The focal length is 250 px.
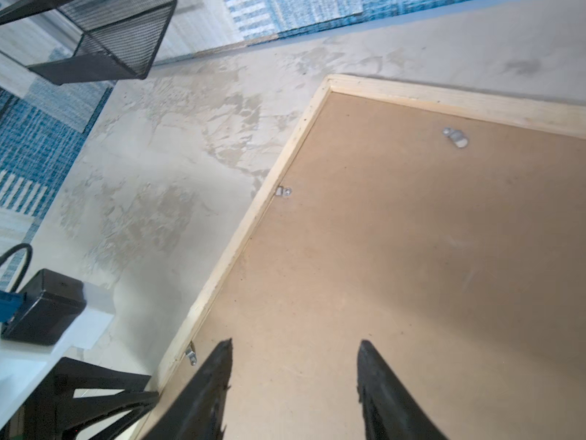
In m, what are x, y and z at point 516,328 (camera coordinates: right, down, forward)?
(0.137, 0.062, 0.151)

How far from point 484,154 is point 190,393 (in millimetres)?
232

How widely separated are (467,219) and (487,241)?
0.062ft

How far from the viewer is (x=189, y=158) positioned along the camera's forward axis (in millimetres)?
357

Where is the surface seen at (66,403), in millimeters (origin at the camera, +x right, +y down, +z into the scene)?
(-165, 125, 181)

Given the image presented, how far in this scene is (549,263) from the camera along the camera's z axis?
15.4cm

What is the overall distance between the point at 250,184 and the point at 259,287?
111mm

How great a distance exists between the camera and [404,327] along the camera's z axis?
0.177 m

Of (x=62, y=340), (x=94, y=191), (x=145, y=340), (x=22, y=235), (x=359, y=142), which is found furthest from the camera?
(x=22, y=235)

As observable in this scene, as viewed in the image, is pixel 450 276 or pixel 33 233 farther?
pixel 33 233

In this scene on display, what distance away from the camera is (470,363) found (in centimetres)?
15.6

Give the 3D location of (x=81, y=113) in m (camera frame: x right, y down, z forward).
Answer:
(-0.521, -0.246, 0.606)

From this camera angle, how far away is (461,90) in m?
0.212

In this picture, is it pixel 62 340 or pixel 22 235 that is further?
pixel 22 235

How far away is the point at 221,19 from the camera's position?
1.277 feet

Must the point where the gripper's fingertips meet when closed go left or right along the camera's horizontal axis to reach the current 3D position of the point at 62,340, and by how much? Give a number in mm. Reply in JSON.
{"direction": "left", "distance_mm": 150}

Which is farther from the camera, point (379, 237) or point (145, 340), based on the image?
point (145, 340)

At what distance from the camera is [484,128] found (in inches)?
7.68

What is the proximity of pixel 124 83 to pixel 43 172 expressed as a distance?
0.268m

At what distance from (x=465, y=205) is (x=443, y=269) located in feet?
0.161

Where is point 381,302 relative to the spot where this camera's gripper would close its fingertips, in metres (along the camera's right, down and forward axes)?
(0.068, 0.009, 0.094)

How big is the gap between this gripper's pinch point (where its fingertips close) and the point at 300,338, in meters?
0.120

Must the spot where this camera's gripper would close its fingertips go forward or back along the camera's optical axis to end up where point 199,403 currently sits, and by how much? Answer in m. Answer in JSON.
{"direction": "back", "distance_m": 0.029}

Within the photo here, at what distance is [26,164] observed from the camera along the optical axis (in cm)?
54.2

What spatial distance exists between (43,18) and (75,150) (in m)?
0.249

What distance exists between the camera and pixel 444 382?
158 mm

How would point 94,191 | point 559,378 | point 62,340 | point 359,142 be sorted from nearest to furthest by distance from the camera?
point 559,378 → point 62,340 → point 359,142 → point 94,191
